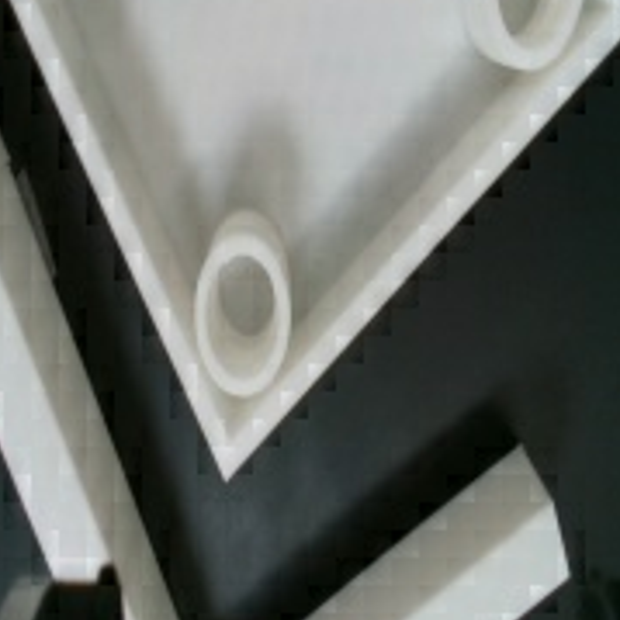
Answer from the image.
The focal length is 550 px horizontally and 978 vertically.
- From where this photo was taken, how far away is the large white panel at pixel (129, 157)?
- 0.195 m
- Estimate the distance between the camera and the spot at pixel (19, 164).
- 0.200 m
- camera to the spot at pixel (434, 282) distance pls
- 0.215 m
